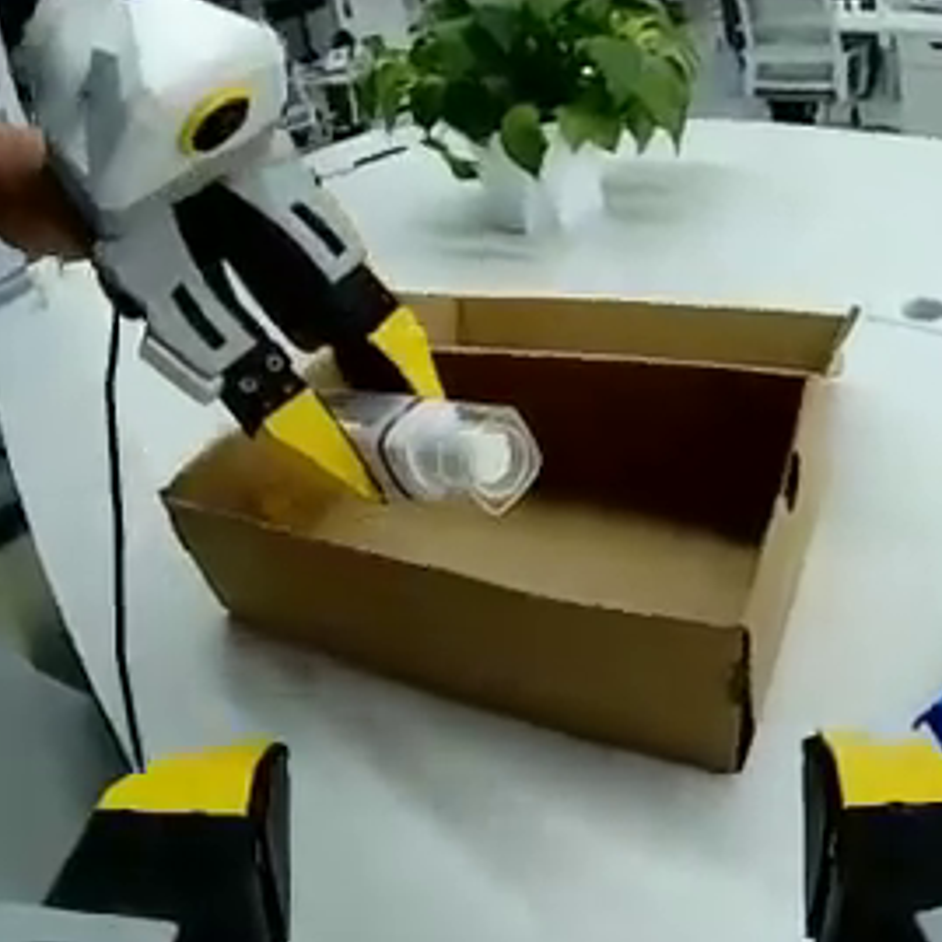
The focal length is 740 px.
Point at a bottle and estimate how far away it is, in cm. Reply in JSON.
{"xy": [435, 453], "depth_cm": 22.7}
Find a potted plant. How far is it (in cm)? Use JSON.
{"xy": [534, 78], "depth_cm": 69.4}
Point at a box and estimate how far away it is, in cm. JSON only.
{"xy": [614, 614], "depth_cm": 23.2}
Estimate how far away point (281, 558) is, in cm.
31.3
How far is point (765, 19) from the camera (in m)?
2.93
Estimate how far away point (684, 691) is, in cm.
24.0
